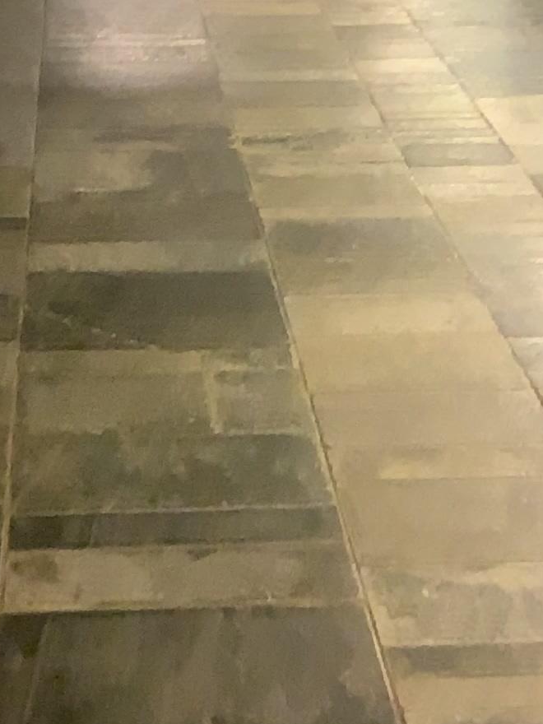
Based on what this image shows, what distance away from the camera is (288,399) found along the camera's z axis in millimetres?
2627

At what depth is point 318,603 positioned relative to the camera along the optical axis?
214cm

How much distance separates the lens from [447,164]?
366 cm

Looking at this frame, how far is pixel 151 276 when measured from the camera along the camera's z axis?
3020mm

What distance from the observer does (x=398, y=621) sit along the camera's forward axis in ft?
6.93

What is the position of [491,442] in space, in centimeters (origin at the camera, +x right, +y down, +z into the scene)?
(42, 15, 256)

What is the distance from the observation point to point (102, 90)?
13.2 ft

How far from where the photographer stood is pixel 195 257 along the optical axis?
122 inches

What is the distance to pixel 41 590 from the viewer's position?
211 centimetres

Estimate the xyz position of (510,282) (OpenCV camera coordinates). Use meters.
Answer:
(0.55, -0.19, 3.10)

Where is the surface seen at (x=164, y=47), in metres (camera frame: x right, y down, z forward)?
(-0.36, -1.07, 4.39)

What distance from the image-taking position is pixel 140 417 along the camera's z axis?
254cm
